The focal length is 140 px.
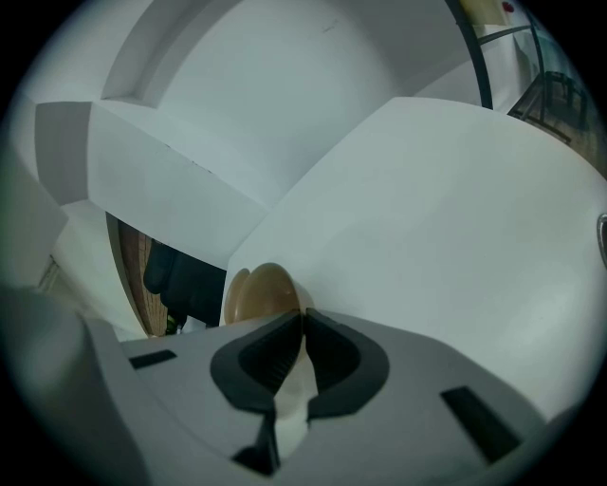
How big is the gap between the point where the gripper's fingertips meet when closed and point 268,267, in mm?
62

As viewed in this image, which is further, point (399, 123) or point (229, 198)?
point (229, 198)

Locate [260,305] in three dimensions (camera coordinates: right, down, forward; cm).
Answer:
(-5.1, 7.9, 16.0)

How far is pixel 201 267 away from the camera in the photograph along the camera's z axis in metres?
0.674

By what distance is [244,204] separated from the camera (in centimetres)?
42.2

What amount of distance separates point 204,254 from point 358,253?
0.623 meters

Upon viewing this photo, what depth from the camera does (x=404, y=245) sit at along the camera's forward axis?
0.434ft

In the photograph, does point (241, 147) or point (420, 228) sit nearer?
point (420, 228)

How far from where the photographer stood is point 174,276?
0.639 meters

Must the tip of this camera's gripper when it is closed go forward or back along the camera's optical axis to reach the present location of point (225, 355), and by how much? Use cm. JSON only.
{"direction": "back", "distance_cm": 5.8}

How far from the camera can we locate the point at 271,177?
0.391m

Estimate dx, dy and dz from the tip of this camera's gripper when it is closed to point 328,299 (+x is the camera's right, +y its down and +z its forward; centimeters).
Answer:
(4.0, 2.3, 6.6)

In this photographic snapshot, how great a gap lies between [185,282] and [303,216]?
2.672ft

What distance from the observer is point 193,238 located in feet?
1.572

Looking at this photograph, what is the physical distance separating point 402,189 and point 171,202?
59.5 cm

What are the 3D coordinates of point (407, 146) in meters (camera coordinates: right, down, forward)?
(0.168, -0.150, 0.175)

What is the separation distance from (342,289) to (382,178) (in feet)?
0.558

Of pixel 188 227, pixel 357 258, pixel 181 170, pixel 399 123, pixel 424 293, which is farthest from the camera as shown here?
pixel 188 227

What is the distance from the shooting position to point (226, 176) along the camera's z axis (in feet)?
1.184

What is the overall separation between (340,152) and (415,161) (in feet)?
0.657

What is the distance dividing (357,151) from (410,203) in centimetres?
19.0

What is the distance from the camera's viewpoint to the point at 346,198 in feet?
0.747

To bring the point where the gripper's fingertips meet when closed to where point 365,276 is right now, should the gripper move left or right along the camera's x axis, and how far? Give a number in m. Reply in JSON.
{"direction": "right", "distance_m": 0.078}

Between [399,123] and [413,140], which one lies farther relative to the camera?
[399,123]

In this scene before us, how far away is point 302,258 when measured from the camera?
9.63 inches

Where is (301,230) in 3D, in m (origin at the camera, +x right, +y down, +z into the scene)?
(-0.003, -0.020, 0.285)

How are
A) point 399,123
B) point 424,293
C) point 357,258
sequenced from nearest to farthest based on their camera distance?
1. point 424,293
2. point 357,258
3. point 399,123
